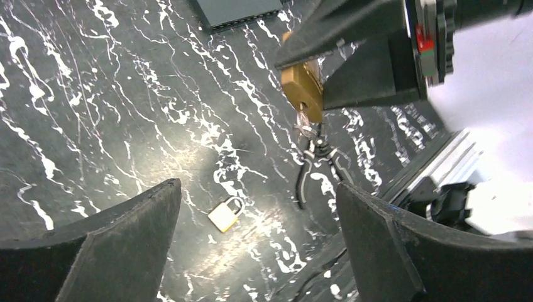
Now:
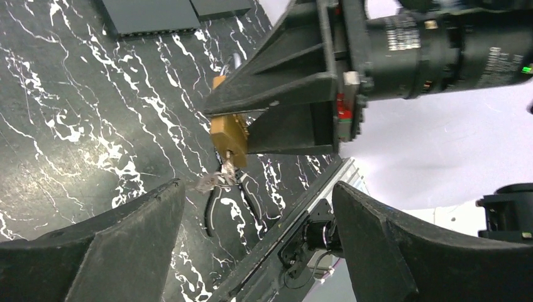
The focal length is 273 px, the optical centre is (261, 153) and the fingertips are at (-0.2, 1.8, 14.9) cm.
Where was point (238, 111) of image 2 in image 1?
[306, 58]
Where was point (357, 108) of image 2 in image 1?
[440, 33]
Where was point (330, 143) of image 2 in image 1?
[415, 86]
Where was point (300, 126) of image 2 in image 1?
[378, 73]
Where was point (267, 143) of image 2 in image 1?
[343, 96]
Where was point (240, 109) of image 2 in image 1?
[307, 56]
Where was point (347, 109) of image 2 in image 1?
[428, 39]
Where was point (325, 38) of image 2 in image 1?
out of view
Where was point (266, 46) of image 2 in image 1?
out of view
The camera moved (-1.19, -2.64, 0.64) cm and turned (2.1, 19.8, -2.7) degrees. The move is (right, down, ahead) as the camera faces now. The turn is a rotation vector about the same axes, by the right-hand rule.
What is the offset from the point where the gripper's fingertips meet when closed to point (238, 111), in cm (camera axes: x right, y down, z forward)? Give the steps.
Match in image 1: (306, 58)
Lens distortion: small
Corrected for the turn = (306, 58) rotated by (-2.1, -19.8, 2.7) degrees = (215, 69)
Disparity in y = 69 - 111 = -42 px
Pixels from centre = 69 - 153 = -84 px
Depth = (focal length * move down - pixels from centre * move ahead) / disparity = (273 * (-2.64) - (-84) * 0.64) / (-42) = (-720.72 - (-53.76)) / (-42) = -666.96 / (-42) = 15.9 cm
Right of the camera = (x - centre x) * depth / focal length = (238 - 261) * 15.9 / 273 = -1.3 cm
Down from the camera = (y - centre y) * depth / focal length = (111 - 153) * 15.9 / 273 = -2.4 cm
Offset = (right, down, depth) - fingertips = (-1.3, -2.4, 15.9) - (-0.2, 1.8, 14.9) = (-1.1, -4.2, 1.0) cm
Between the fingers? no
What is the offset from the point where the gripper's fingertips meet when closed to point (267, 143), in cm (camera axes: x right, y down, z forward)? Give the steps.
Match in image 1: (343, 96)
Lens distortion: small
Corrected for the turn = (343, 96) rotated by (-2.1, -19.8, 2.7) degrees = (248, 110)
Disparity in y = 110 - 143 = -33 px
Pixels from centre = 110 - 153 = -43 px
Depth = (focal length * move down - pixels from centre * move ahead) / disparity = (273 * (-2.64) - (-43) * 0.64) / (-33) = (-720.72 - (-27.52)) / (-33) = -693.2 / (-33) = 21.0 cm
Right of the camera = (x - centre x) * depth / focal length = (267 - 261) * 21.0 / 273 = 0.5 cm
Down from the camera = (y - centre y) * depth / focal length = (143 - 153) * 21.0 / 273 = -0.8 cm
Offset = (right, down, depth) - fingertips = (0.5, -0.8, 21.0) - (-0.2, 1.8, 14.9) = (0.7, -2.6, 6.1) cm
Between the fingers? no
